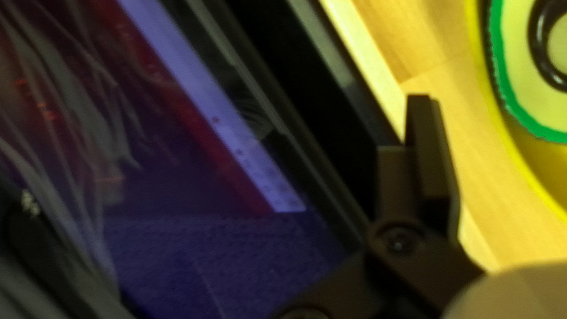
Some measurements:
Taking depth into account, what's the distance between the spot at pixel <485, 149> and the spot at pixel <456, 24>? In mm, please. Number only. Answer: 47
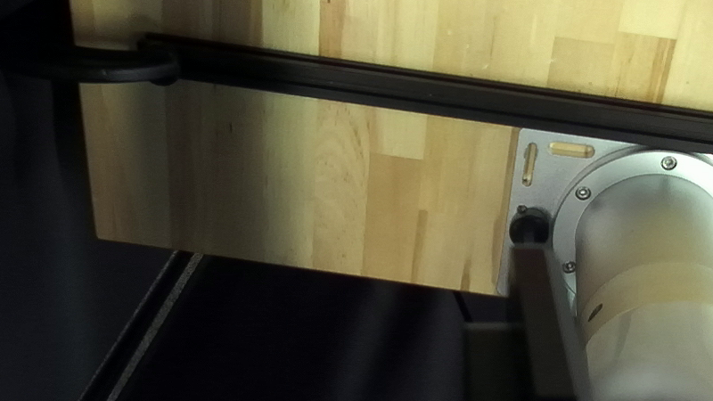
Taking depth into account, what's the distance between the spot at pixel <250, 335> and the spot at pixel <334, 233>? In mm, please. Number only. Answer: 307
